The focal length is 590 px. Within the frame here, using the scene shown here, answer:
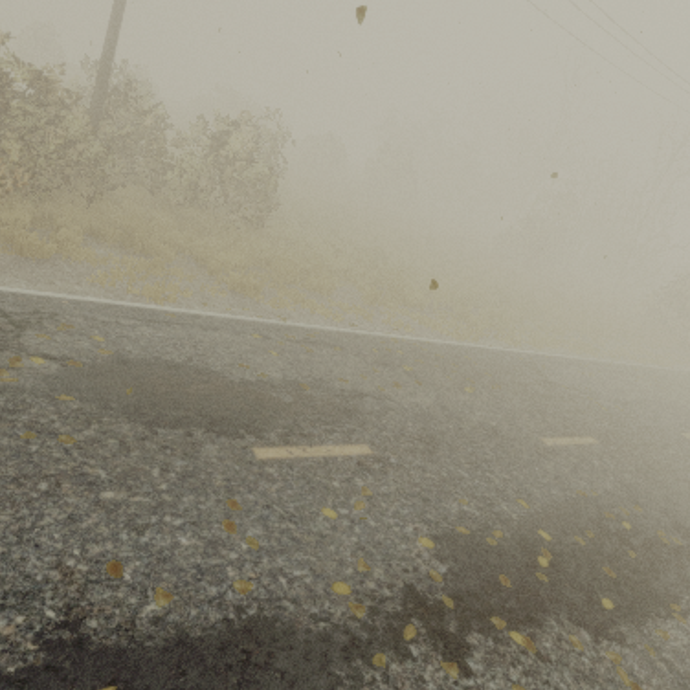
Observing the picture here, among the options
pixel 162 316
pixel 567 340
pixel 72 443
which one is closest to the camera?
pixel 72 443

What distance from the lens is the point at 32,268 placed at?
8.74 meters

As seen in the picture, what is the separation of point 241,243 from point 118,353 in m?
6.97

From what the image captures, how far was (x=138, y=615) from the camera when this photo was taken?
4068 mm

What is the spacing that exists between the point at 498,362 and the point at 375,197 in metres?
22.4

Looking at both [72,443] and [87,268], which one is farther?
[87,268]

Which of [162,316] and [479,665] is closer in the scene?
[479,665]

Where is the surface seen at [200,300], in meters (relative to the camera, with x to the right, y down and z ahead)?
(-2.44, -0.82, 10.06)

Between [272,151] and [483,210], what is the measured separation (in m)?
28.3

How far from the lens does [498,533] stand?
642 centimetres

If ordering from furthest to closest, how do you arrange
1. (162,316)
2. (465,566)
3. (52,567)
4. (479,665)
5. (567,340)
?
(567,340) → (162,316) → (465,566) → (479,665) → (52,567)

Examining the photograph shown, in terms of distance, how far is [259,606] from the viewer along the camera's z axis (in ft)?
14.7

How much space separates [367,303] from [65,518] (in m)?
9.62

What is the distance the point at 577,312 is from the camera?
2045cm

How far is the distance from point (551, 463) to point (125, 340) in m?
5.99

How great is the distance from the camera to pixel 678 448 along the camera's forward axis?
36.9 ft

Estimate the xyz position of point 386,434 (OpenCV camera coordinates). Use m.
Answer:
(0.53, 1.06, 7.49)

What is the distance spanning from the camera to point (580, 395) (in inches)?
479

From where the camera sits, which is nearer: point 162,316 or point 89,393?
point 89,393

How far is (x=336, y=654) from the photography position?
4395mm

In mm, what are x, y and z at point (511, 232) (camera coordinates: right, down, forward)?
(9038, -6218, 31023)

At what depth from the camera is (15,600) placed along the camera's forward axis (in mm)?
3843

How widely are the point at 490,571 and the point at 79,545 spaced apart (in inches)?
143
